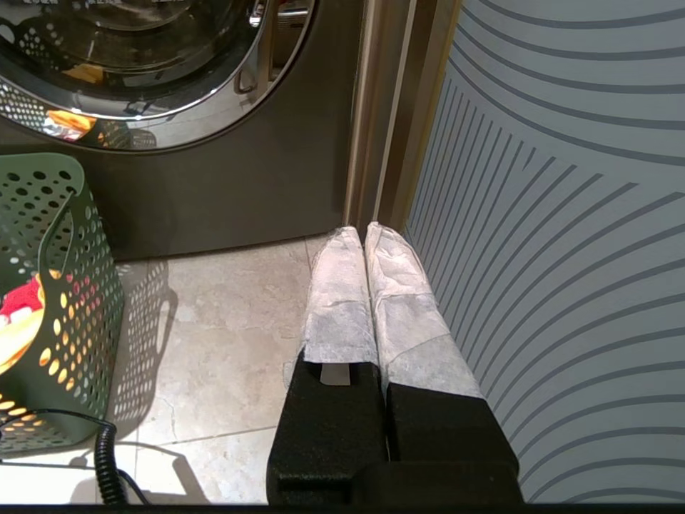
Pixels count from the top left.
Which one's further back, pixel (172, 132) or pixel (312, 190)?
=> It's pixel (312, 190).
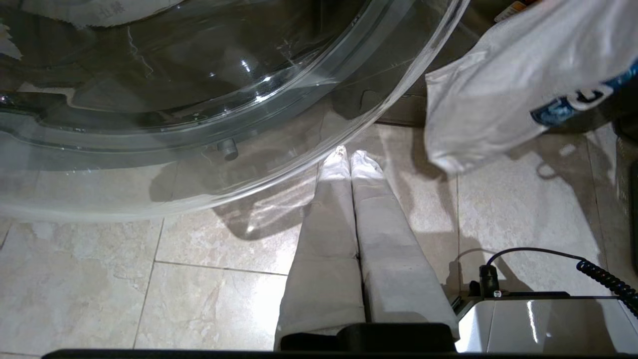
Which one's further back, pixel (467, 197) or pixel (461, 50)?
=> It's pixel (467, 197).
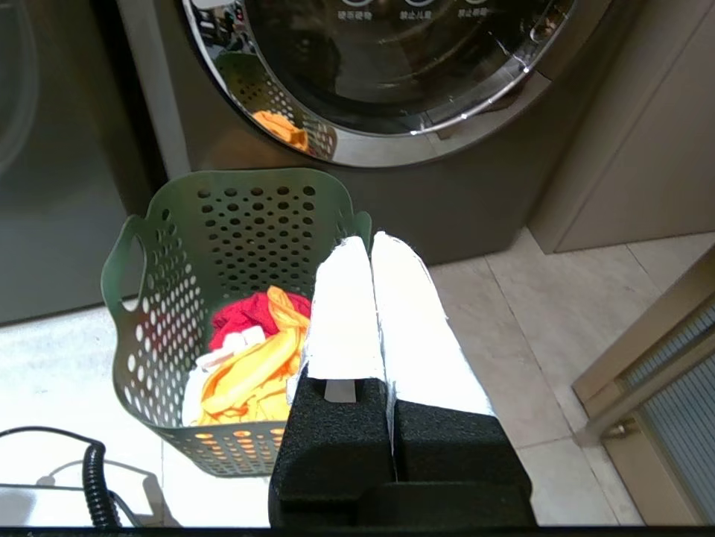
Which one's further back, pixel (570, 174) or pixel (626, 466)?
=> It's pixel (570, 174).
